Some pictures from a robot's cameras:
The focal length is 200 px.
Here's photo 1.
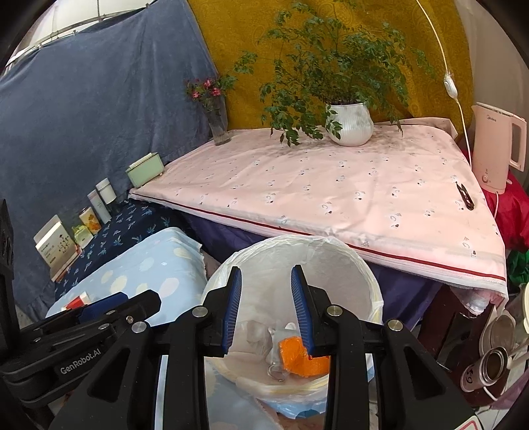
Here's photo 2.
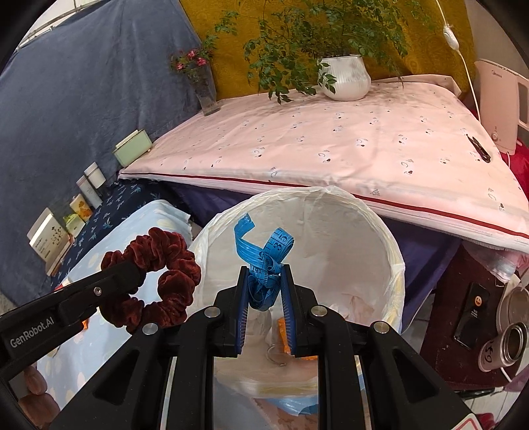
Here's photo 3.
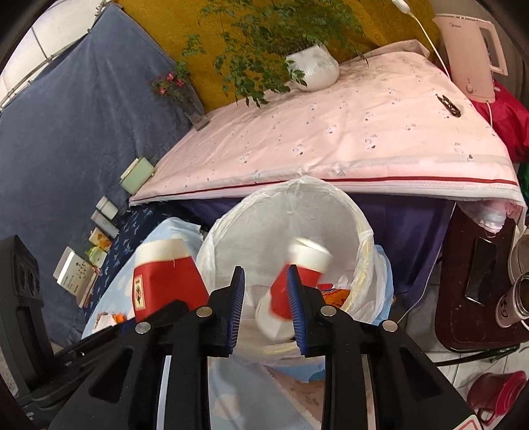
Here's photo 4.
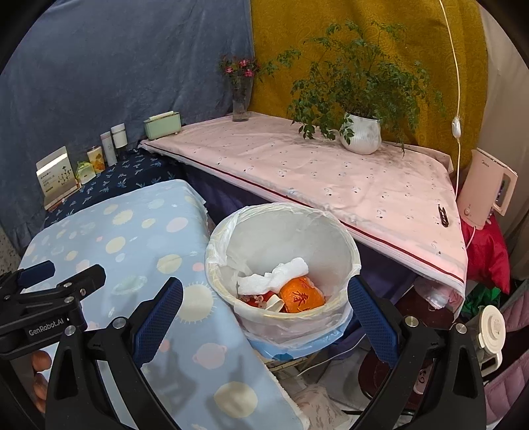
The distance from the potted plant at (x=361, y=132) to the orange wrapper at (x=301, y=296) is 0.55 meters.
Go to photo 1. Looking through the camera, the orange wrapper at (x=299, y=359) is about 0.32 meters away.
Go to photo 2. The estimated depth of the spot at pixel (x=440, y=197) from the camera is 0.17 meters.
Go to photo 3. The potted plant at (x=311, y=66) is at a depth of 0.44 meters.
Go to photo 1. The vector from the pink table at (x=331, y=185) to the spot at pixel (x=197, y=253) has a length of 0.36 meters.
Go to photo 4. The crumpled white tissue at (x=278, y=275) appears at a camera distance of 0.43 meters.
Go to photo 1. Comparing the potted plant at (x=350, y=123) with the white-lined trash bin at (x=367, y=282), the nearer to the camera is the white-lined trash bin.
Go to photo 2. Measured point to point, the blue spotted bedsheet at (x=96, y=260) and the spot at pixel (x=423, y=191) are 0.64 meters apart.
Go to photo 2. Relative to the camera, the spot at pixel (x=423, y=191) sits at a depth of 0.18 meters.
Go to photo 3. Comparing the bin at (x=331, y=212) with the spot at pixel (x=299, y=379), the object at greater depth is the bin at (x=331, y=212).
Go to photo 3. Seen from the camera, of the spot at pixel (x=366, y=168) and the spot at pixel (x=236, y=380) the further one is the spot at pixel (x=366, y=168).
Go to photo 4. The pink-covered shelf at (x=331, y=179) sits 0.49 meters from the camera.
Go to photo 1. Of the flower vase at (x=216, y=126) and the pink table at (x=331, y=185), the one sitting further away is the flower vase.
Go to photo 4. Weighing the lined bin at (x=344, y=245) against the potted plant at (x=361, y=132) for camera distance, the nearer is the lined bin.
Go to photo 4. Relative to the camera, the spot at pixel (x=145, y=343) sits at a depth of 0.06 meters.
